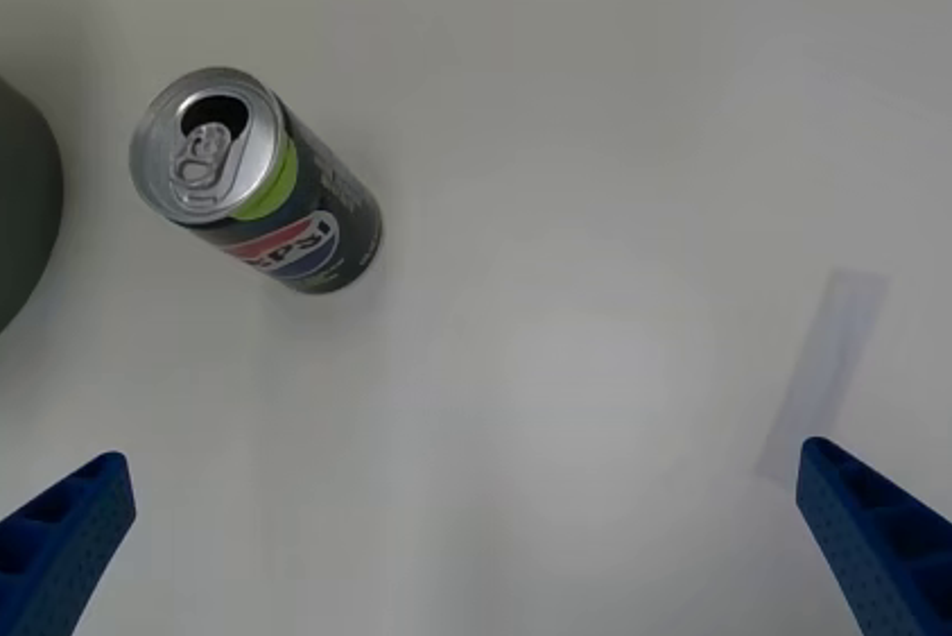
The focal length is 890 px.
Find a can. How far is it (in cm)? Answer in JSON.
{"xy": [227, 159], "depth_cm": 27.5}
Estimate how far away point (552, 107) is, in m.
0.37
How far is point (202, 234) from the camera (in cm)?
28.0
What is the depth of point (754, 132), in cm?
34.9
